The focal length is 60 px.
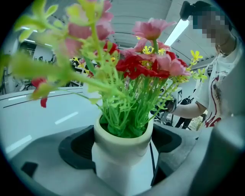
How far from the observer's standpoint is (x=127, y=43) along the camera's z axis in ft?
7.616
